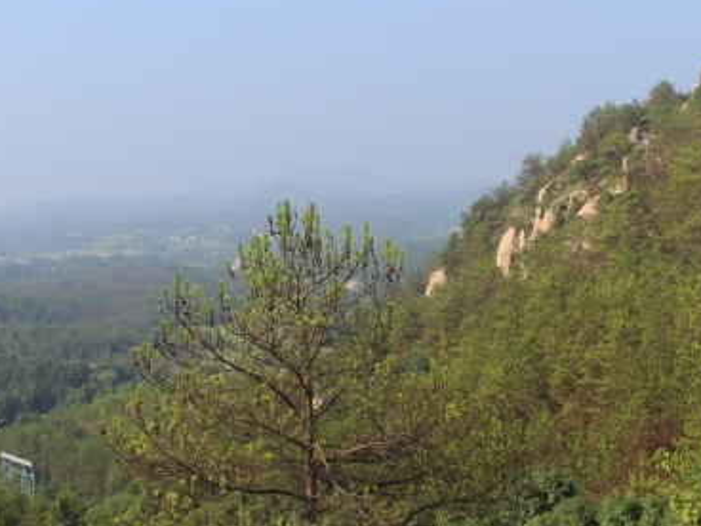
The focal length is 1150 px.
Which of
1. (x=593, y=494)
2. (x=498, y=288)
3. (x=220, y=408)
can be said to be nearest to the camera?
(x=220, y=408)

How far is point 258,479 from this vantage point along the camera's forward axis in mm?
11248

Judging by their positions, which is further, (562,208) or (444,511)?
(562,208)

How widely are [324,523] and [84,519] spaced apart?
34.8 metres

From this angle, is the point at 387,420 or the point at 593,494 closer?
the point at 387,420

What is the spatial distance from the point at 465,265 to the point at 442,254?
8907mm

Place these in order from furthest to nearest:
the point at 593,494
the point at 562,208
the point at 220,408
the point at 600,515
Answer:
the point at 562,208 → the point at 593,494 → the point at 600,515 → the point at 220,408

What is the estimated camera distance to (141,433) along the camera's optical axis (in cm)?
1124

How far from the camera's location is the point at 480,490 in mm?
13251

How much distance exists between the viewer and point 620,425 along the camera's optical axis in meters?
21.3

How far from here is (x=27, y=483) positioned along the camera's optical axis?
67.4 m

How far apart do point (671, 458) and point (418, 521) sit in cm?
815

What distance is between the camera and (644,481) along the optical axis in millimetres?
19678

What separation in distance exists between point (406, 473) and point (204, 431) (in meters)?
2.21

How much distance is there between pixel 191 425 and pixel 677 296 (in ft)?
51.5

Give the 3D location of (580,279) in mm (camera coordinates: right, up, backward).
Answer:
(6444, -464, -32154)

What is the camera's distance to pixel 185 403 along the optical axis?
36.9 feet

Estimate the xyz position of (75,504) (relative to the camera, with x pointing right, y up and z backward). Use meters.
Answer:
(-10.75, -9.44, -45.00)

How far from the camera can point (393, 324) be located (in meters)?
12.1

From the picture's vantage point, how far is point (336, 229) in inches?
473

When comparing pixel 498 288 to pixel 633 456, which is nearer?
pixel 633 456

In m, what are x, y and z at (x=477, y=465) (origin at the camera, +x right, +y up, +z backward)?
(1.48, -2.37, -13.41)

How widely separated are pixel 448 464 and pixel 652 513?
3509mm
